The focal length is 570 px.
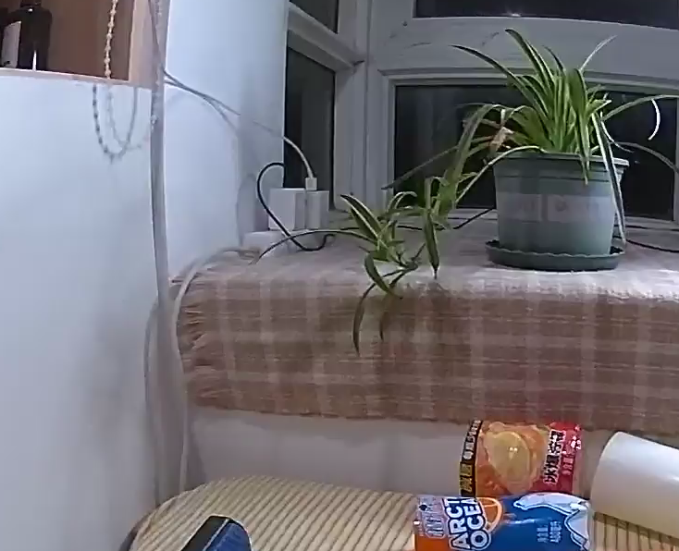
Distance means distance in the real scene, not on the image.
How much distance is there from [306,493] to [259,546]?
0.091 metres

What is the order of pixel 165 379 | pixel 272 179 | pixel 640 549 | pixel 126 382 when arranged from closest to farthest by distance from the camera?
pixel 640 549 < pixel 126 382 < pixel 165 379 < pixel 272 179

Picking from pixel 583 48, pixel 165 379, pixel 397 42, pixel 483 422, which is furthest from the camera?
pixel 397 42

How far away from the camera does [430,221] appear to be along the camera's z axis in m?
0.437

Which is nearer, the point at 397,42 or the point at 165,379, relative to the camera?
the point at 165,379

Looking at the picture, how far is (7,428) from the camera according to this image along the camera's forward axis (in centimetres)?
36.9

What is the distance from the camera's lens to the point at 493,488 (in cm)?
41.2

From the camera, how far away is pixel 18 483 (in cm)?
37.0

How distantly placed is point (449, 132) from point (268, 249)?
68.4 centimetres

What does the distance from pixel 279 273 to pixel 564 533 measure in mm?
350

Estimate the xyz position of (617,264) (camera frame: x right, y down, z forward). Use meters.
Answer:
(0.281, -0.017, 0.534)

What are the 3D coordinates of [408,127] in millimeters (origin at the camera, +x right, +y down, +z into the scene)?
(141, -332, 1240)

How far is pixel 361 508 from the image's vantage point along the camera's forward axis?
476mm

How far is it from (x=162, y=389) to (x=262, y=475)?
13.6cm

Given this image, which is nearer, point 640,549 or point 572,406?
point 640,549

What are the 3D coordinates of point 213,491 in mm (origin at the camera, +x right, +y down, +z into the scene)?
(-132, 203, 523)

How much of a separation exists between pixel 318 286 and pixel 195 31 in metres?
0.323

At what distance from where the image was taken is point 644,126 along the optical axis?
3.515 ft

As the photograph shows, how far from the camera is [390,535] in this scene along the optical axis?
1.407ft

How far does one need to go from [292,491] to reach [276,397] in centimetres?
9.2

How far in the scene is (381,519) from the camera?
17.88 inches

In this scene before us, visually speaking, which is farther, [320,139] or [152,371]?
[320,139]

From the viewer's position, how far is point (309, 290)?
20.35 inches
